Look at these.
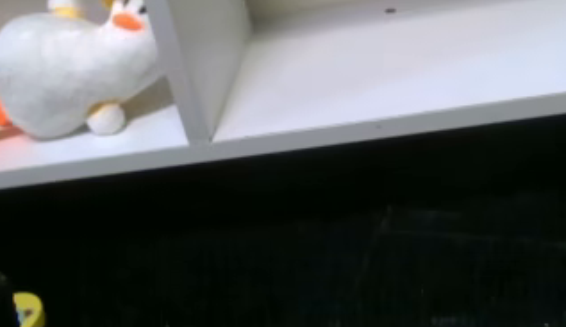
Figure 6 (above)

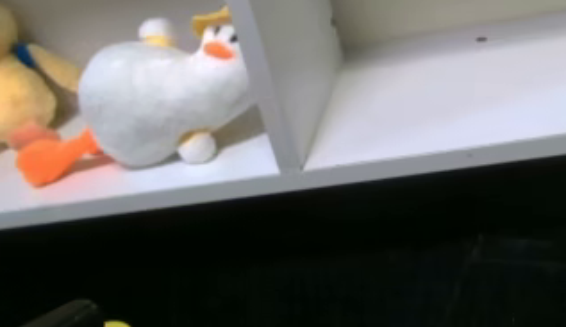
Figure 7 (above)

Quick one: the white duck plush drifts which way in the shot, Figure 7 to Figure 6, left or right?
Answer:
left
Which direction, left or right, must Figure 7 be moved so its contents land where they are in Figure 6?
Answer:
left
